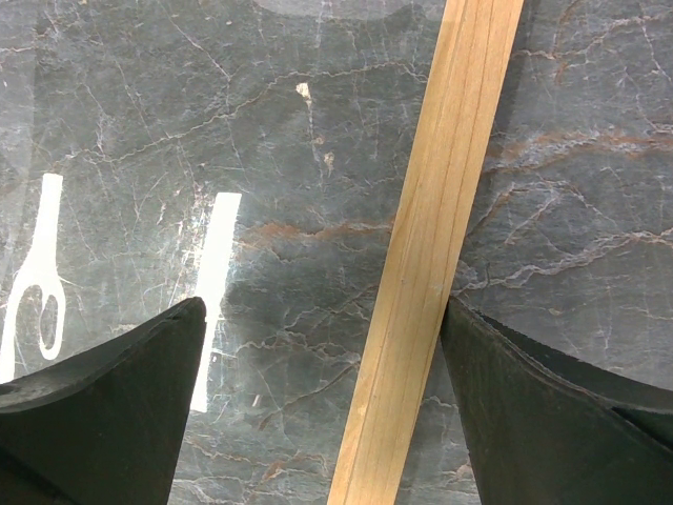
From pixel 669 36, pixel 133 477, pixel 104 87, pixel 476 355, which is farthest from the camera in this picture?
pixel 104 87

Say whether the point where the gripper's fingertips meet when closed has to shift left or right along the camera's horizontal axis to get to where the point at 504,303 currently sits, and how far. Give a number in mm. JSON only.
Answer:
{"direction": "right", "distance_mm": 61}

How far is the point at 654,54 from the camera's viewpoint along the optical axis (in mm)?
139

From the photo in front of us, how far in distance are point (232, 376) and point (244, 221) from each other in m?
0.057

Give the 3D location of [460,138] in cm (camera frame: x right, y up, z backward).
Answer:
(3.8, 3.5, -14.1)

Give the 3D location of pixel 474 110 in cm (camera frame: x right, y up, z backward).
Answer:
(4.2, 4.3, -14.0)

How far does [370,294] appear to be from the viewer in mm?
157

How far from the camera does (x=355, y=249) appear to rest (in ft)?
0.513

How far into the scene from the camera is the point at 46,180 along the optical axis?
16.9 centimetres

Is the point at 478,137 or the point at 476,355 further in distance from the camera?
the point at 478,137

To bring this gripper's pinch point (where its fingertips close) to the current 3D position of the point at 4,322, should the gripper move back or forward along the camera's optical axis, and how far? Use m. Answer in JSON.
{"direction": "forward", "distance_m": 0.027}

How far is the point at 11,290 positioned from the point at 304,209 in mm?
123

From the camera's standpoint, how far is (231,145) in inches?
6.25

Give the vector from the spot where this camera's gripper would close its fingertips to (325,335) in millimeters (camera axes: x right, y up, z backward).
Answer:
(1, -11, -11)

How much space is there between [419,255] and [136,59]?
0.399ft

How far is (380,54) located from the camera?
15.0cm

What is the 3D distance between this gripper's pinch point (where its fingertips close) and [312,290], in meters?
0.012

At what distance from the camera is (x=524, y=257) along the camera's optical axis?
14.9cm

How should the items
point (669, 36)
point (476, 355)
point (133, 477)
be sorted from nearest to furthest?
point (133, 477), point (476, 355), point (669, 36)

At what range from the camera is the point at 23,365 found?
177 mm

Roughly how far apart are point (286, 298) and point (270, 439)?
54 mm

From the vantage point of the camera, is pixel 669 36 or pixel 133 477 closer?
pixel 133 477

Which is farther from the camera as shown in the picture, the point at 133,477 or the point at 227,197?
the point at 227,197

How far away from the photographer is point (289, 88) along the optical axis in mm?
154

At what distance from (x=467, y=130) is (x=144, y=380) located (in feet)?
0.372

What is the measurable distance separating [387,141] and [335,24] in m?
0.042

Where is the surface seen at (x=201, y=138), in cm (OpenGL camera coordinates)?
(-4.8, 4.0, -16.0)
